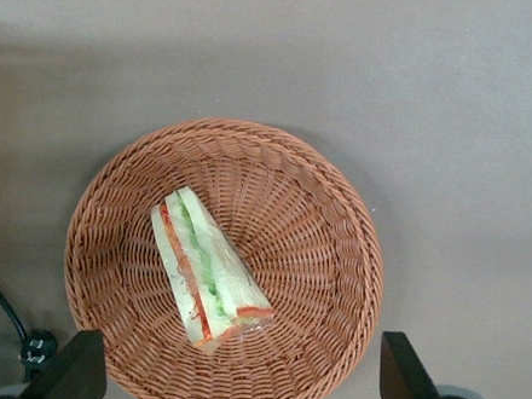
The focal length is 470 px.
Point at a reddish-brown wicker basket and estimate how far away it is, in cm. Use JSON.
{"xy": [308, 302], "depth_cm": 46.4}
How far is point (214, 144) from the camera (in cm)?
42.6
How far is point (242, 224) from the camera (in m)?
0.452
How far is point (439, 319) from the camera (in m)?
0.474
